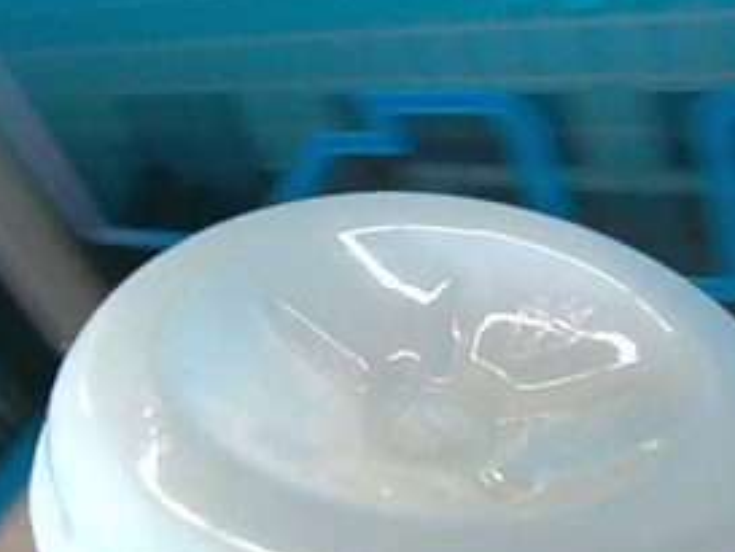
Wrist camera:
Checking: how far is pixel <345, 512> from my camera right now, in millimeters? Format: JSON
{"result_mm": 66}
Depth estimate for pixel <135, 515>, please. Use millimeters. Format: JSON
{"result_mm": 66}
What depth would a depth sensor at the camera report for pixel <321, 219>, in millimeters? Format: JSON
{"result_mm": 93}
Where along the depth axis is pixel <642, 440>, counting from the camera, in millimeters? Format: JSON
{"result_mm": 73}
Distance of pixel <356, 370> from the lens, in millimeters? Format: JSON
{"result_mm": 80}
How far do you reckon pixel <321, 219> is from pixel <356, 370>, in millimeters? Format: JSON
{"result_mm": 18}
